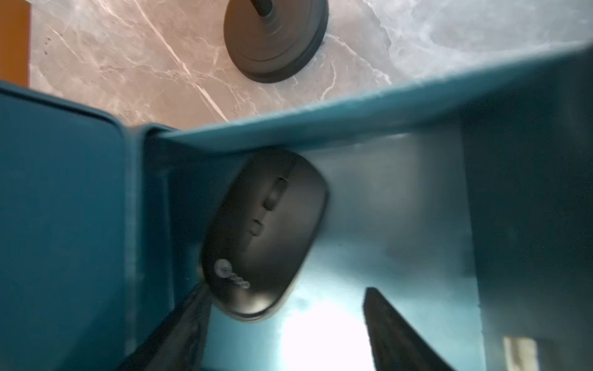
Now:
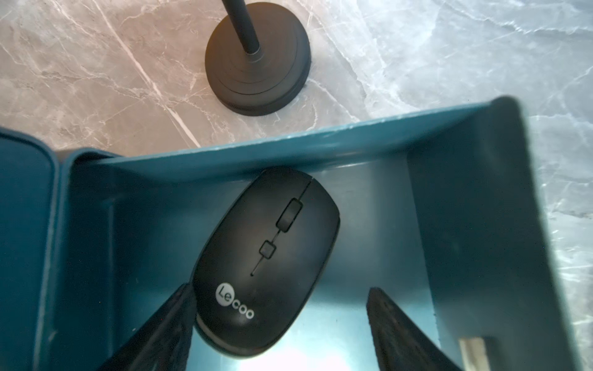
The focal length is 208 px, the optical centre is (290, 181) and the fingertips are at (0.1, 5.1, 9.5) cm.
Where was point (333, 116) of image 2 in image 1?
[353, 71]
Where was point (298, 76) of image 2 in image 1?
[314, 33]
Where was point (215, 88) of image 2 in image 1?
[234, 59]
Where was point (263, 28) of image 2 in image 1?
out of view
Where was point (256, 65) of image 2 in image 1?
[271, 28]
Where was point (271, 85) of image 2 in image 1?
[286, 46]
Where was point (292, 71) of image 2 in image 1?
[308, 28]
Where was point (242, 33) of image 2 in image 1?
out of view
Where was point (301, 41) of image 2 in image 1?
out of view
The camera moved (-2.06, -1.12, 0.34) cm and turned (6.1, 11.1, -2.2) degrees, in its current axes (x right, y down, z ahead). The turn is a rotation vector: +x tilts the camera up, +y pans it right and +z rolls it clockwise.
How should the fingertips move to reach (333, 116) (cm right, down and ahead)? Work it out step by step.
Match in image 1: (353, 71)
Lens distortion: small
With the camera's turn undone = (353, 71) rotated by (-6.1, -11.1, 2.2) degrees = (312, 103)
Shift in x = 312 - 333 = -21 px
Pixels from centre = 312 - 290 = 22 px
Depth = (focal length · move right - pixels from centre · move ahead) / shift = (208 · (-2.06) - 22 · 0.34) / (-21) = (-428.48 - 7.48) / (-21) = -435.96 / (-21) = 20.8 cm
Right of the camera ≈ 4.3 cm
Down from the camera ≈ -6.1 cm
From the fingertips = (right, down, depth) - fingertips = (4.3, -6.1, 20.8) - (0.1, 5.1, 9.5) = (4.2, -11.2, 11.3) cm
Would closing now pinch that exact spot? no
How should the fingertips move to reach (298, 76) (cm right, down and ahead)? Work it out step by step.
Match in image 1: (314, 33)
Lens distortion: small
With the camera's turn undone = (314, 33) rotated by (-6.1, -11.1, 2.2) degrees = (278, 65)
Shift in x = 278 - 298 = -20 px
Pixels from centre = 278 - 290 = -12 px
Depth = (focal length · move right - pixels from centre · move ahead) / shift = (208 · (-2.06) - (-12) · 0.34) / (-20) = (-428.48 - (-4.08)) / (-20) = -424.4 / (-20) = 21.2 cm
Right of the camera ≈ 0.9 cm
Down from the camera ≈ -9.9 cm
From the fingertips = (right, down, depth) - fingertips = (0.9, -9.9, 21.2) - (0.1, 5.1, 9.5) = (0.8, -15.0, 11.7) cm
Would closing now pinch that exact spot? no
